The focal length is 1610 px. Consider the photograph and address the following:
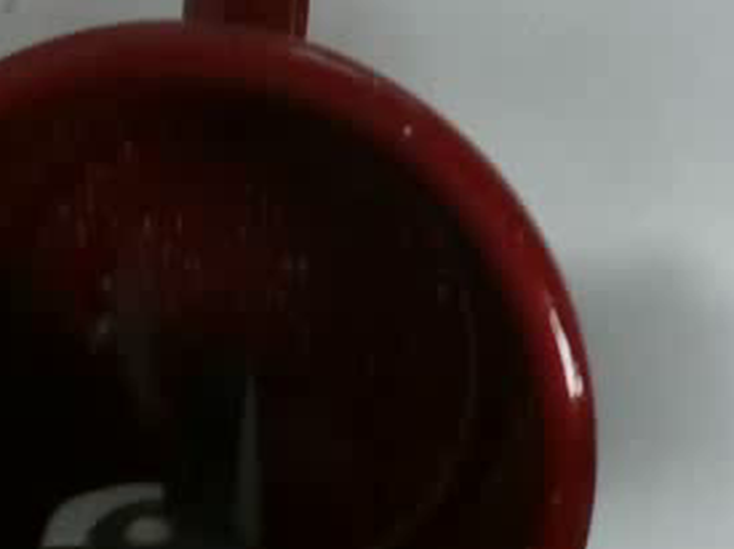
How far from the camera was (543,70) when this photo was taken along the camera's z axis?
0.274 metres

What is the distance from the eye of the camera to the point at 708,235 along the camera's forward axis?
27.7 cm

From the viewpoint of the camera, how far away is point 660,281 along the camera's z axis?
0.278 metres

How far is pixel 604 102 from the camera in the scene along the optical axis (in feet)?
0.902

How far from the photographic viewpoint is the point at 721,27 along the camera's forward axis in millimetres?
274

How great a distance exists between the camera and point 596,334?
27.8 cm

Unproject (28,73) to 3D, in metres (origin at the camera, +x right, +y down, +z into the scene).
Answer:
(-0.038, -0.023, 0.180)

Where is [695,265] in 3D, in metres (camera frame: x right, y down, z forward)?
(0.056, -0.002, 0.277)

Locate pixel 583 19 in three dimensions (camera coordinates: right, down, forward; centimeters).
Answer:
(3.7, -4.3, 27.4)

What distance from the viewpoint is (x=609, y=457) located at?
28.0 cm

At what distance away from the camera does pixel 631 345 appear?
27.8cm

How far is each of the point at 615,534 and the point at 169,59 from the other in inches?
5.57

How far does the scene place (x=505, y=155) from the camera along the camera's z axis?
0.907 feet
